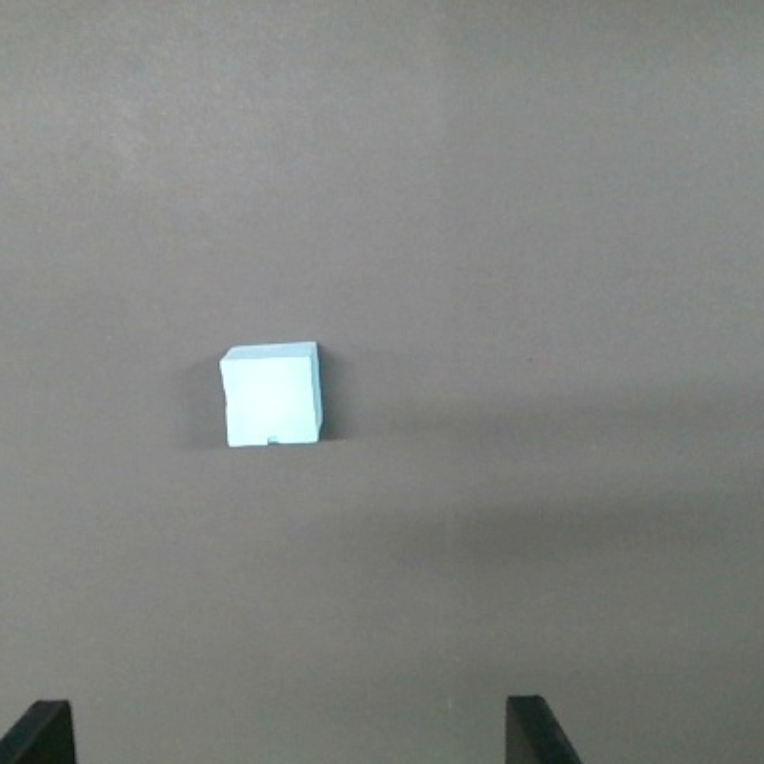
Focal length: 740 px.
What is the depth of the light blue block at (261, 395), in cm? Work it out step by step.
Real span ≈ 6.5 cm
Opposite edges: (224, 398), (321, 392)
Apparent span = sqrt((321 - 224)^2 + (398 - 392)^2) = 97 px
Depth = focal length * real span / apparent span = 740 * 6.5 / 97 = 49.6 cm
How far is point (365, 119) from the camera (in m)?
0.494
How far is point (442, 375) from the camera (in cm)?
54.4
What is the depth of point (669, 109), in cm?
48.7
